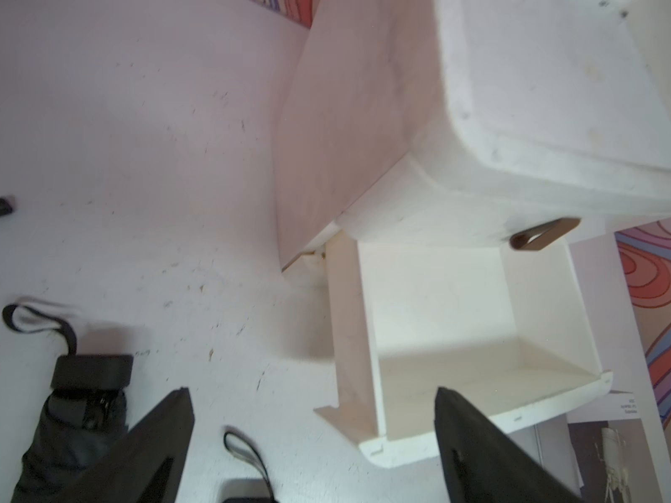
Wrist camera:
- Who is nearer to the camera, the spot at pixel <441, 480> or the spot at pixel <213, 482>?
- The spot at pixel <213, 482>
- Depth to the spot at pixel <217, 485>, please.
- ~0.247 metres
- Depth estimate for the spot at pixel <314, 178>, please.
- ~0.224 metres
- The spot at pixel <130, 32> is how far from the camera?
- ~0.318 metres
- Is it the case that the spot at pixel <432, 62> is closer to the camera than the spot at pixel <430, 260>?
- Yep
